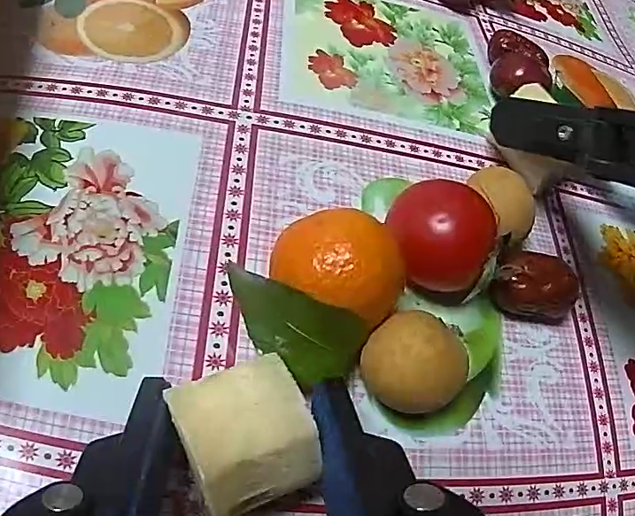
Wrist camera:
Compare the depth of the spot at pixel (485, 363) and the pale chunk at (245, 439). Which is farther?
The spot at pixel (485, 363).

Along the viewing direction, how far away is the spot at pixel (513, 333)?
16.4 centimetres.

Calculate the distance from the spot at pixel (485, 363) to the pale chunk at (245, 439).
8.4 centimetres.

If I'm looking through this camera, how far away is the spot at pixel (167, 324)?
13.7 centimetres.

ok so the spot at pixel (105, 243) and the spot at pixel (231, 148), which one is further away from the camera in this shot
The spot at pixel (231, 148).

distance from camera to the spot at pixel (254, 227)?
16.0 centimetres.

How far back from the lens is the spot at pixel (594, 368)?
16.5 centimetres.

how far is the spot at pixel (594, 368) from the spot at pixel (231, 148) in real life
14.2 centimetres.

